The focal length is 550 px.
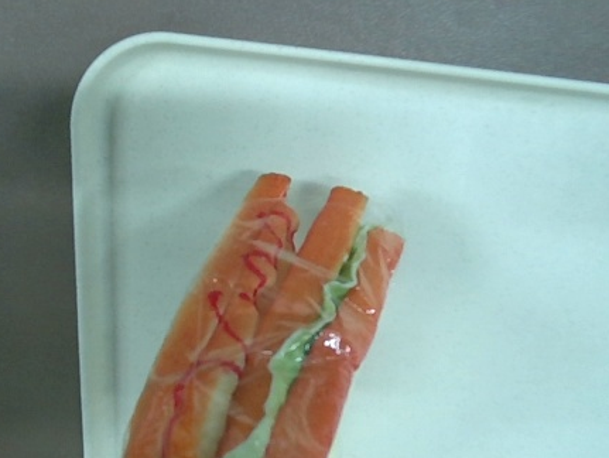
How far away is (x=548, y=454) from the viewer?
0.25 m

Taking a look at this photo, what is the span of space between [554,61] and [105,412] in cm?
22.9

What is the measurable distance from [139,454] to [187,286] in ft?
0.39

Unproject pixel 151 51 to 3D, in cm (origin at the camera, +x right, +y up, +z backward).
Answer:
(-5.3, 6.1, -19.6)

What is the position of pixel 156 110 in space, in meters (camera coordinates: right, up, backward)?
(-0.054, 0.043, -0.205)

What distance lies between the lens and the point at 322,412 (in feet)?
0.39

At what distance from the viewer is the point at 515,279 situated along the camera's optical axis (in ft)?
0.74

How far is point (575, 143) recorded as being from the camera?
0.692ft

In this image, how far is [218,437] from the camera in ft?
0.36

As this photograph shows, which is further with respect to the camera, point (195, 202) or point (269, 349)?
point (195, 202)

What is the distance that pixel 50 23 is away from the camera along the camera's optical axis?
19.9 centimetres

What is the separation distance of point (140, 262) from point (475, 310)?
0.14 m

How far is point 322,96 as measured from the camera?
20.5 centimetres

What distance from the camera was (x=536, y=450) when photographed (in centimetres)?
24.7

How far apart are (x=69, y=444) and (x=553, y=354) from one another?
0.22 metres

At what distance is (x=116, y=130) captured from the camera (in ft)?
0.67

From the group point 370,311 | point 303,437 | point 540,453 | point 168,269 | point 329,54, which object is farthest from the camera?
point 540,453

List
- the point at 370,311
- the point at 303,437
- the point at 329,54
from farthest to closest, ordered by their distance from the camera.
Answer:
the point at 329,54 → the point at 370,311 → the point at 303,437

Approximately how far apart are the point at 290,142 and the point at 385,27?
52 millimetres

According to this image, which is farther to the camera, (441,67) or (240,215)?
(441,67)

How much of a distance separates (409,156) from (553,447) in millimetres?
154

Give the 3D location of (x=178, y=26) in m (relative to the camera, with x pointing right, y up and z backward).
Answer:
(-0.045, 0.071, -0.200)

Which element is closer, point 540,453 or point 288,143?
point 288,143
